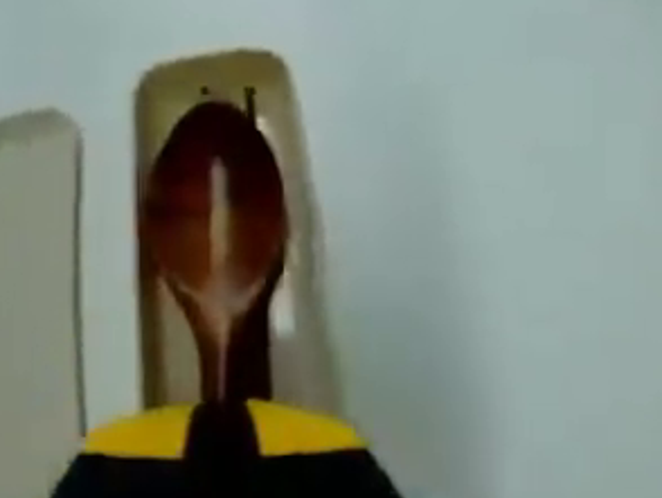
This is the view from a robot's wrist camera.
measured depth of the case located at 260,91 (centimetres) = 16
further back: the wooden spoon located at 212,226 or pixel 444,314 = pixel 444,314
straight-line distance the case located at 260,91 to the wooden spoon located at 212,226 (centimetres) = 7
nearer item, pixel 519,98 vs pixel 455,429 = pixel 455,429
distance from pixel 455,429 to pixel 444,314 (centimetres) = 4
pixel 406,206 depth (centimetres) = 15
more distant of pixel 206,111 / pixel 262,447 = pixel 206,111
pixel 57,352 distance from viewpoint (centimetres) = 13
